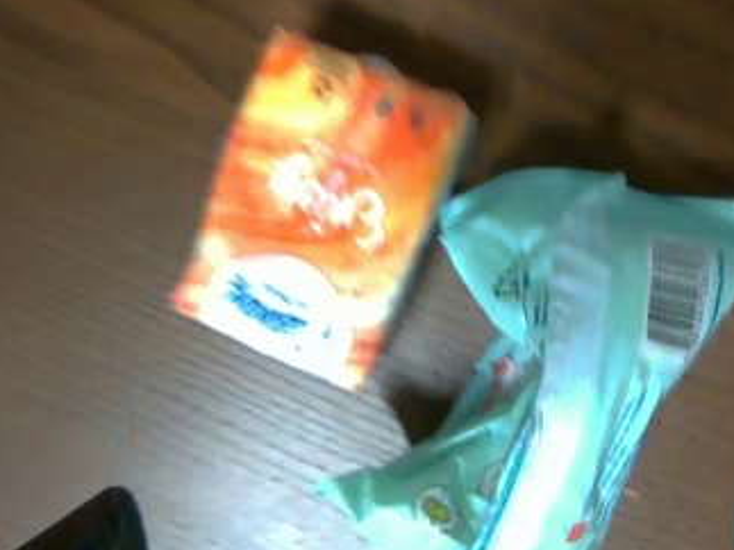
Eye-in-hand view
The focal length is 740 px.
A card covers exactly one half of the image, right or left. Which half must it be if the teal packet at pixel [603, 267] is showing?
left
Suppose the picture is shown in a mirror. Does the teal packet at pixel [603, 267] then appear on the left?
yes
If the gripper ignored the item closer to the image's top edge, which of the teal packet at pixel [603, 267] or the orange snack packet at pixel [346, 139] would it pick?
the teal packet
